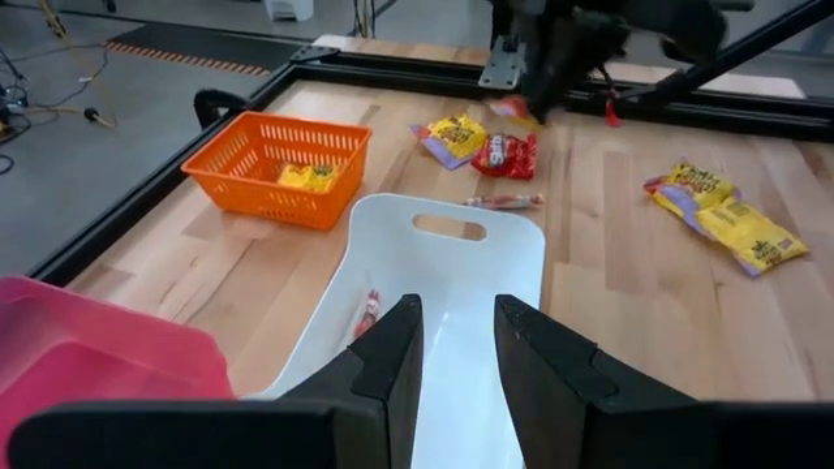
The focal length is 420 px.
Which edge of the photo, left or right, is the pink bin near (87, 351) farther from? right
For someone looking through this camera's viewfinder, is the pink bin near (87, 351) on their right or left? left
